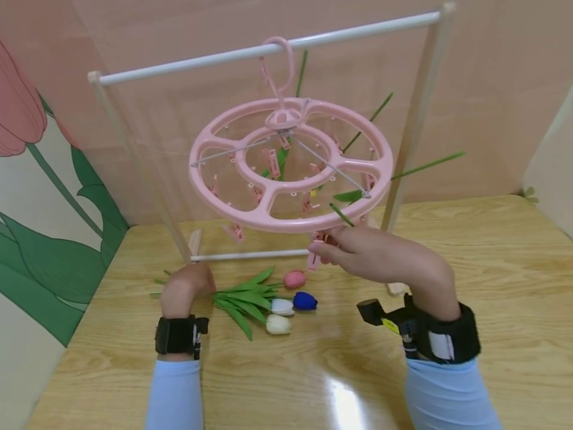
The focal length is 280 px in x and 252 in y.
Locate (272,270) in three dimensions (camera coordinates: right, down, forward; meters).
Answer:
(-0.031, 0.134, 0.620)

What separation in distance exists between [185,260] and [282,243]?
0.762ft

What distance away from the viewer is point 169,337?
1.244 ft

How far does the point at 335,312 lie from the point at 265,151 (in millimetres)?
346

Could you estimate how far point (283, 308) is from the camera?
52.6 centimetres

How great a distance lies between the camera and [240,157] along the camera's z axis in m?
0.421

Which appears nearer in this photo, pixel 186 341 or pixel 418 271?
pixel 418 271

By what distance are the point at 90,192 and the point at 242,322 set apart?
0.489m

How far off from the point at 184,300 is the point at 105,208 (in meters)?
0.442

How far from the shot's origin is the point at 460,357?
298 millimetres

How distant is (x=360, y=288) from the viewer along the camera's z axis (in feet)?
1.986

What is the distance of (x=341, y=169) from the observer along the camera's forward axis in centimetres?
40.7

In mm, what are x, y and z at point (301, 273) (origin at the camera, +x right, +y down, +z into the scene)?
(29, 132, 588)

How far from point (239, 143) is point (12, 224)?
41.8cm

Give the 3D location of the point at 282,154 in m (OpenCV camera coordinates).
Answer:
(-0.008, -0.134, 0.574)

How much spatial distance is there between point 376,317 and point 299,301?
0.216m

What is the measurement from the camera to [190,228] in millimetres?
747

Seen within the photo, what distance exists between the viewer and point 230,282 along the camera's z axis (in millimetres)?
606

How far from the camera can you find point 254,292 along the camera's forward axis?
0.548 metres
